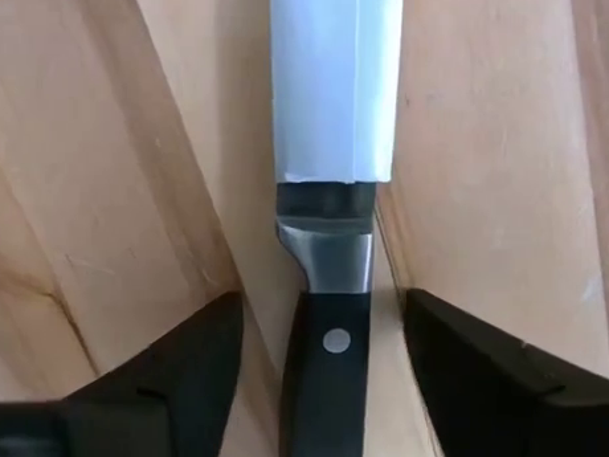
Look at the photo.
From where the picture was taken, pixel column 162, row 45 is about 8.0cm away.
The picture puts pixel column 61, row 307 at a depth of 9.1cm.
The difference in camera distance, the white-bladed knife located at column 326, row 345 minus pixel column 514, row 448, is 2.1cm.
